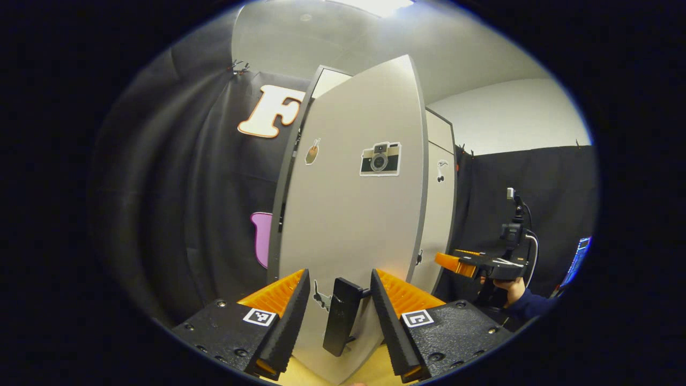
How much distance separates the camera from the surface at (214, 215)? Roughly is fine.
55 cm
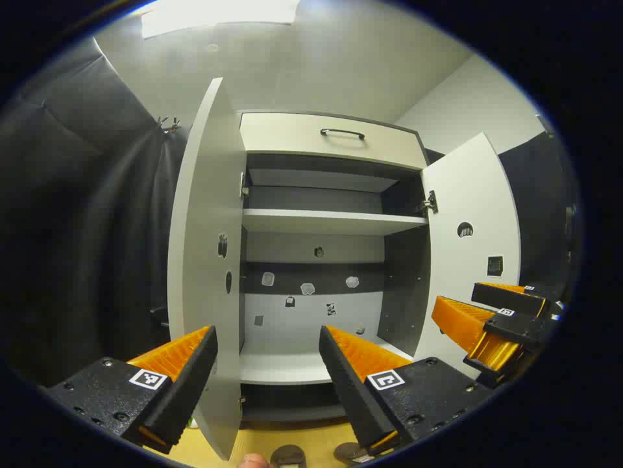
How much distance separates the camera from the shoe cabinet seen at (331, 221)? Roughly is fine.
51 cm
